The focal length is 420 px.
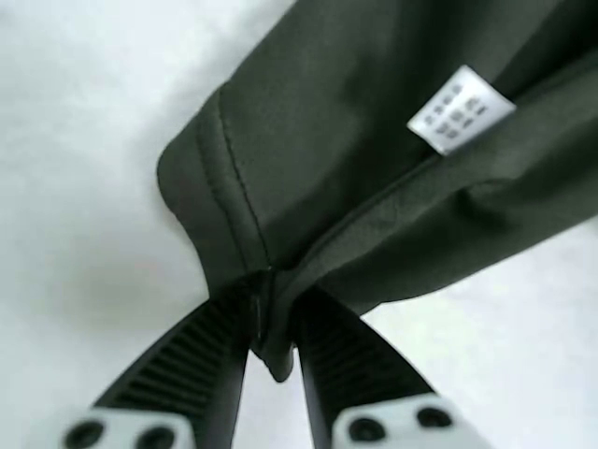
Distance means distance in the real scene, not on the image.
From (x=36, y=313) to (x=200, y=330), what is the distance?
2.56 inches

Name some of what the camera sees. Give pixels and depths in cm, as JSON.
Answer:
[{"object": "black shirt", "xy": [374, 187], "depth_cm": 11.0}]

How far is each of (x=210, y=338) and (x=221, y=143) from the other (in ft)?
0.152

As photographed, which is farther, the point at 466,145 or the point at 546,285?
the point at 546,285

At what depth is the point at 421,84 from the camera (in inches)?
3.87

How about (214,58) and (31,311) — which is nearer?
(214,58)

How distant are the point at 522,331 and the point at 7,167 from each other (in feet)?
0.515

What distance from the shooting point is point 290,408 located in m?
0.145

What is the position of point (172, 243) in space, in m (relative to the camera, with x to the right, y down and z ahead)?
(-0.036, 0.005, 0.121)

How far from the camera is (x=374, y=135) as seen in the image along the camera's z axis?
0.105 meters

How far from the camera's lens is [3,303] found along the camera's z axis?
5.08 inches

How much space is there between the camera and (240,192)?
0.108 meters

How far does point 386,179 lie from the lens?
109 mm

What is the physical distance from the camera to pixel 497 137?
10.1 centimetres

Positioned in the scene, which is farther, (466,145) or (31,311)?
(31,311)

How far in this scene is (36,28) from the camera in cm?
9.9

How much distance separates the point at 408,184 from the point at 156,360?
0.072 m

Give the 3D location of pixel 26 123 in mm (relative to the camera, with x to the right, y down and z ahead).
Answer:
(-69, -26, 108)
